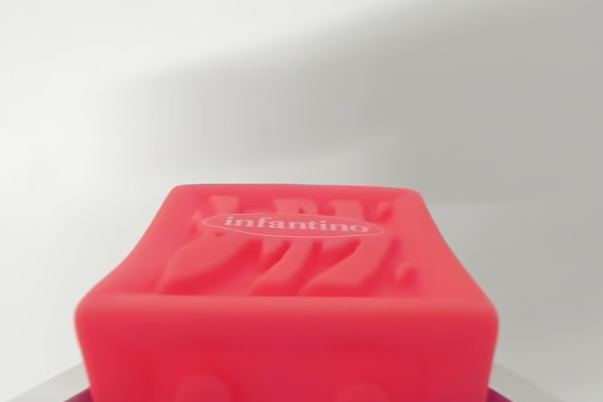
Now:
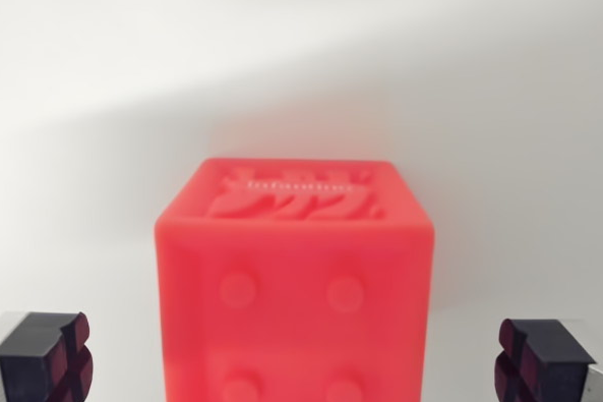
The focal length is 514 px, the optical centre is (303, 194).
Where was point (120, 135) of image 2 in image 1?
[169, 107]
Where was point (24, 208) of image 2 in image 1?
[97, 162]
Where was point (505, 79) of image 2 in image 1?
[451, 65]
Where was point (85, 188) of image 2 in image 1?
[143, 147]
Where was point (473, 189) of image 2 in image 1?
[429, 147]
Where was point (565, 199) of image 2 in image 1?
[498, 155]
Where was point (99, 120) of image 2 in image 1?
[154, 96]
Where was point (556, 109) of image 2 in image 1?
[489, 87]
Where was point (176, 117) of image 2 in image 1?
[211, 94]
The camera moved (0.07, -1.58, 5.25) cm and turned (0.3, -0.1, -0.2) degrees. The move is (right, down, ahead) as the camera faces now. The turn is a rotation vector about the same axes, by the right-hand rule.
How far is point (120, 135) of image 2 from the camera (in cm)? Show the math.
Same point in image 1: (169, 107)
Lens distortion: small
Without the rotation = (169, 107) rotated by (-0.3, 0.1, 0.2) degrees = (170, 109)
Disparity in x = 170 - 120 = 50 px
Pixels from centre = 170 - 303 = -133 px
Depth = (focal length * move right - pixels from centre * move ahead) / disparity = (514 * 0.07 - (-133) * 5.25) / 50 = (35.98 - (-698.25)) / 50 = 734.23 / 50 = 14.7 cm
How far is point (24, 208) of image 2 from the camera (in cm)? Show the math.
Same point in image 1: (97, 162)
Lens distortion: small
Without the rotation = (97, 162) rotated by (-0.3, 0.1, 0.2) degrees = (98, 164)
Disparity in x = 98 - 24 = 74 px
Pixels from centre = 98 - 303 = -205 px
Depth = (focal length * move right - pixels from centre * move ahead) / disparity = (514 * 0.07 - (-205) * 5.25) / 74 = (35.98 - (-1076.25)) / 74 = 1112.23 / 74 = 15.0 cm
